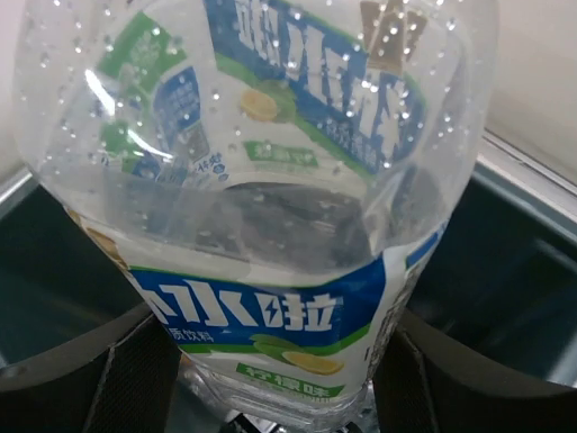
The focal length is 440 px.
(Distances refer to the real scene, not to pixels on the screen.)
| direct distance the point at 513,325–the point at 87,402 | 0.297 metres |
| spatial distance the point at 505,42 to the point at 489,127 | 0.148 metres |
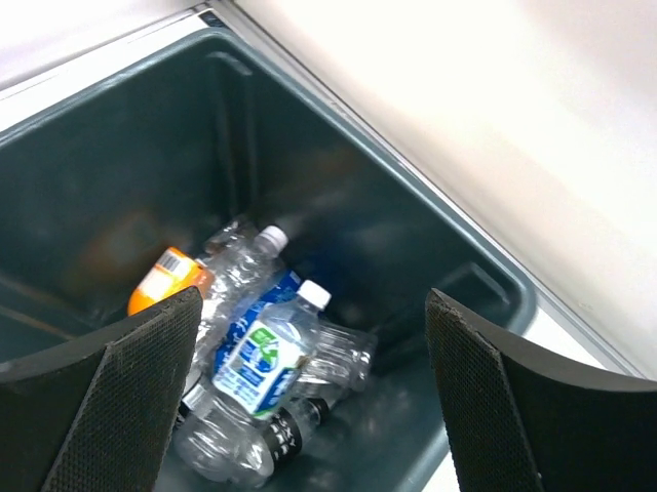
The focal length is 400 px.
| direct distance the point at 130,57–the point at 46,97 | 0.159 metres |
| spatial distance the point at 148,478 to the point at 464,147 | 0.608 metres |
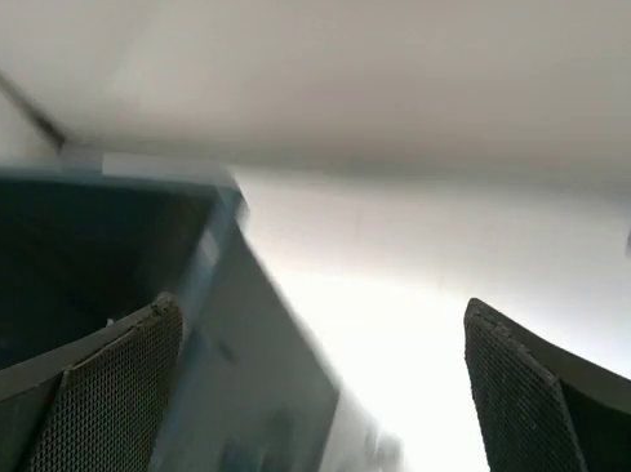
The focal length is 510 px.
| direct distance the point at 272,342–the point at 345,366 | 0.222 metres |
| spatial distance the point at 484,138 to the point at 102,255 | 0.459 metres |
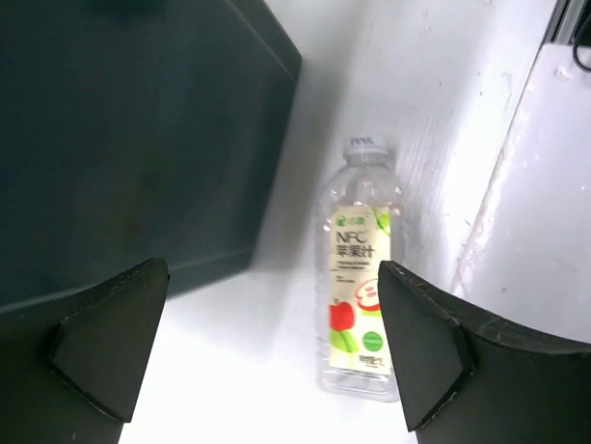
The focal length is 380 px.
| direct distance the point at 100,390–the point at 235,315 | 0.364 metres |
| spatial distance the point at 174,25 to the point at 510,201 | 0.305 metres |
